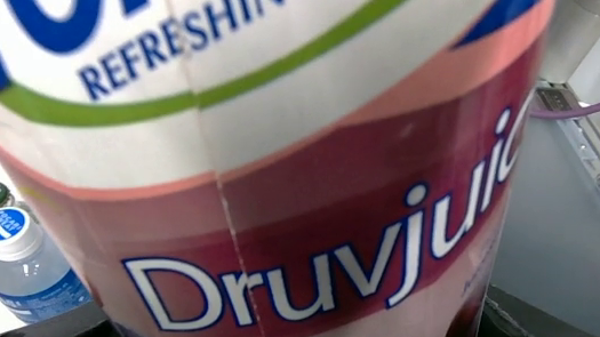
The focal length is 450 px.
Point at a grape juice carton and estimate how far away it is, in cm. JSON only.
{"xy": [257, 128], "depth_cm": 4.7}
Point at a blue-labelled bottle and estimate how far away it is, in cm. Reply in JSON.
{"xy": [29, 274], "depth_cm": 30.3}
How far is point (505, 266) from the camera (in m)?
0.594
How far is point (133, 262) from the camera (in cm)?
5.8
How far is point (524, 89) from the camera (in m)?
0.057
